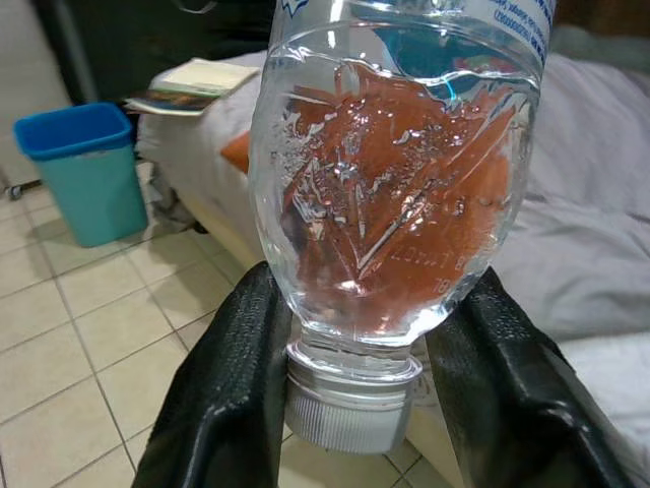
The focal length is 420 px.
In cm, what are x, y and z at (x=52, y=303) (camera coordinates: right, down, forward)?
(-64.6, 13.8, 96.9)

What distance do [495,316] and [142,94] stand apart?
3.254 feet

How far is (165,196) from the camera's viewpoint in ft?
3.609

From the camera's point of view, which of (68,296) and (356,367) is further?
(68,296)

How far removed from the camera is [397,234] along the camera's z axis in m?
0.073

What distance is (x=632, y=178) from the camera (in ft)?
2.105

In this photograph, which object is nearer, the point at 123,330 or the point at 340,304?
the point at 340,304

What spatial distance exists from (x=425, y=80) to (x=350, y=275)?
1.46 inches

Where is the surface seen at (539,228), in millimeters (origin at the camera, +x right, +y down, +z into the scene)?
(254, -19, 493)

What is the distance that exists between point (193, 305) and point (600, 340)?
2.650 ft

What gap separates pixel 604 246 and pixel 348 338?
19.59 inches

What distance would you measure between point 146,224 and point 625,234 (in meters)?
1.094

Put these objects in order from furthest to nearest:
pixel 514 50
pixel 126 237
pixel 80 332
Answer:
pixel 126 237
pixel 80 332
pixel 514 50

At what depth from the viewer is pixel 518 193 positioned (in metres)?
0.073

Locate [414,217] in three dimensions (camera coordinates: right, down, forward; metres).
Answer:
(0.015, -0.005, 0.072)

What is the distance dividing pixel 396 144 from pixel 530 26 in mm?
29

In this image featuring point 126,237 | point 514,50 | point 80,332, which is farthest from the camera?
point 126,237

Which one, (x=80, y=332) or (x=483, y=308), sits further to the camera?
(x=80, y=332)

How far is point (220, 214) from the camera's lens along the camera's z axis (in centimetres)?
85.2

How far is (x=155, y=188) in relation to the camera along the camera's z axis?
43.32 inches

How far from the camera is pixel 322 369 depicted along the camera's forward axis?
7.5 centimetres

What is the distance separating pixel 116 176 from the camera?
40.79 inches

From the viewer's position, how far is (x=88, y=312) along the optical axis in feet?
3.126
